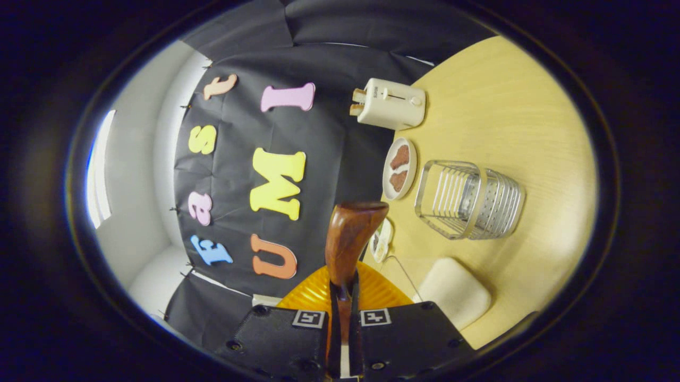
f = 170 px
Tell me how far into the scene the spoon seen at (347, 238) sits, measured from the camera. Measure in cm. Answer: 9.0 centimetres
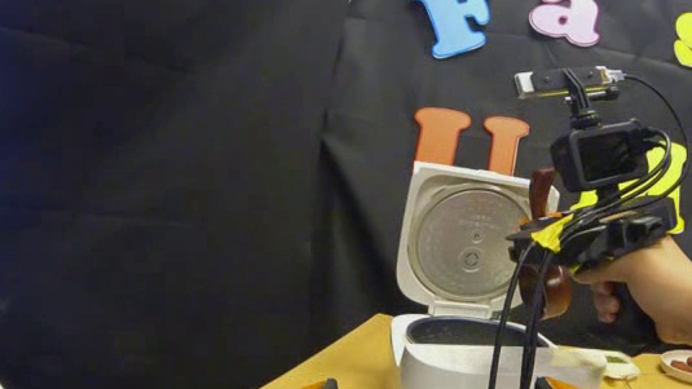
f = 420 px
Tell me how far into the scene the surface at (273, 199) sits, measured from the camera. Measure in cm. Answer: 102.7 centimetres
